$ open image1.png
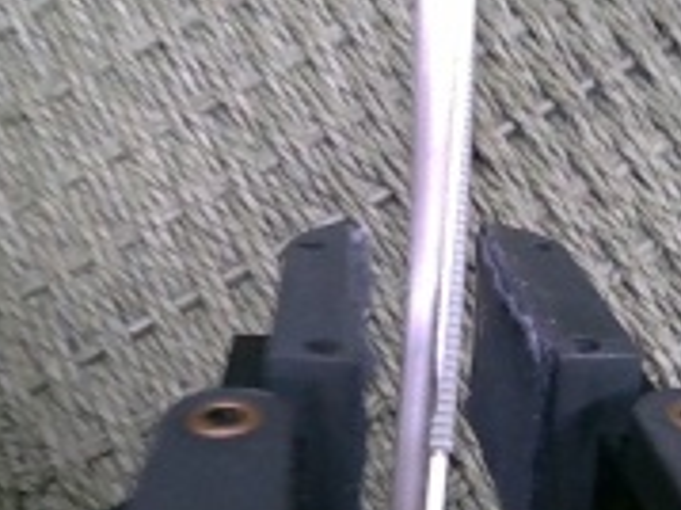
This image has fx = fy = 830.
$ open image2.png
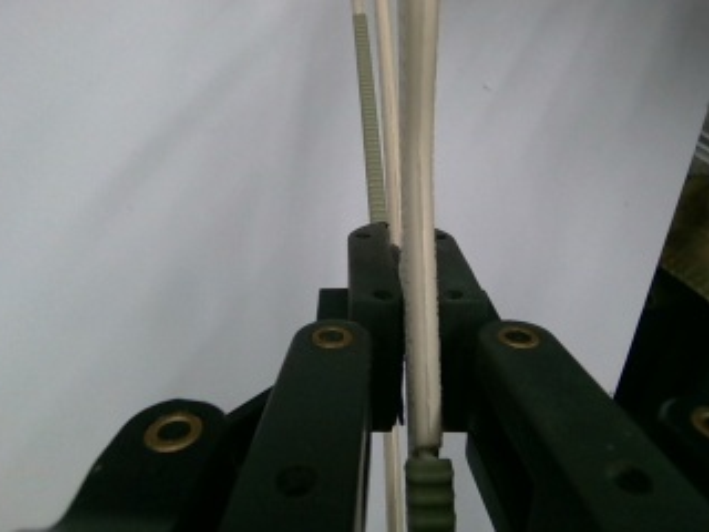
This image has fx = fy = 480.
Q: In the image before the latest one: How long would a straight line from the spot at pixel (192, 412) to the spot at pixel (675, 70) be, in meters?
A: 0.185
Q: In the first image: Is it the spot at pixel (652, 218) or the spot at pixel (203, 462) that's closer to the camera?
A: spot at pixel (203, 462)
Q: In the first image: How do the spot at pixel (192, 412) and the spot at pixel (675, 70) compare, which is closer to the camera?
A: spot at pixel (192, 412)
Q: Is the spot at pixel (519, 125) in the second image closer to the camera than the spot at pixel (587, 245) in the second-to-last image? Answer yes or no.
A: no
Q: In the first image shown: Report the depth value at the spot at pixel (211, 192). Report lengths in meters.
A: 0.213
